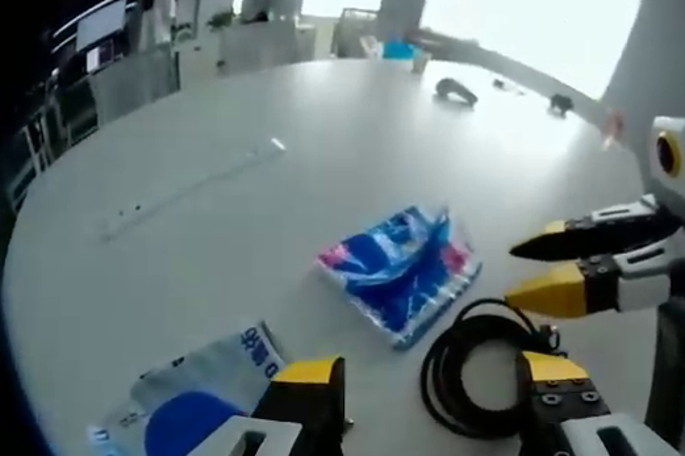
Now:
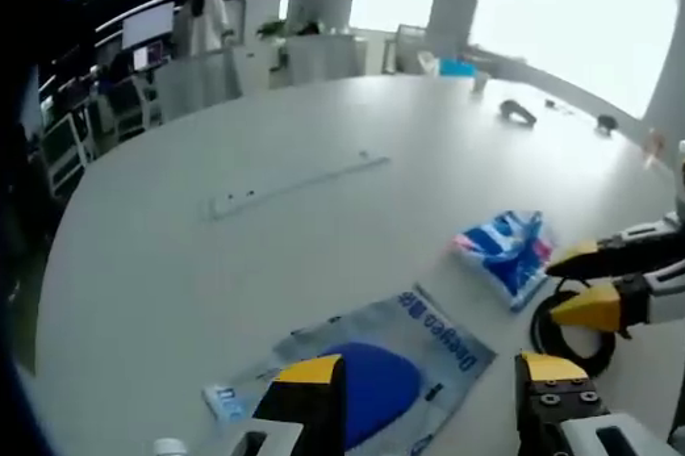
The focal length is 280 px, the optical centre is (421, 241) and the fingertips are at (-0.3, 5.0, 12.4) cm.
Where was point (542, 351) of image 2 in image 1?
[432, 401]
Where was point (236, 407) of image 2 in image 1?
[110, 448]
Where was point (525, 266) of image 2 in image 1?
[423, 282]
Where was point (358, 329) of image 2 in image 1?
[201, 375]
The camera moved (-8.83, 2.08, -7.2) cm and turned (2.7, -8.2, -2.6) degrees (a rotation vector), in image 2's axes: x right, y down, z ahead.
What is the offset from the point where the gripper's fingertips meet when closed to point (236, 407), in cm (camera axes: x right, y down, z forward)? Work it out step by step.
Same point in image 1: (110, 448)
Lens distortion: too large to triangulate
Depth ~ 14.3 cm
Right of the camera ~ -13.6 cm
Down from the camera ~ 12.1 cm
From the fingertips = (right, down, depth) - fingertips = (-13.6, 12.1, 14.3) - (-0.3, 5.0, 12.4) = (-13.3, 7.1, 1.9) cm
Between the fingers? no
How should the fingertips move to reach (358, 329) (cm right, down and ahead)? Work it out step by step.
Same point in image 1: (201, 375)
Lens distortion: too large to triangulate
Depth ~ 22.2 cm
Right of the camera ~ -5.3 cm
Down from the camera ~ 7.4 cm
From the fingertips = (right, down, depth) - fingertips = (-5.3, 7.4, 22.2) - (-0.3, 5.0, 12.4) = (-5.0, 2.4, 9.8) cm
Between the fingers? no
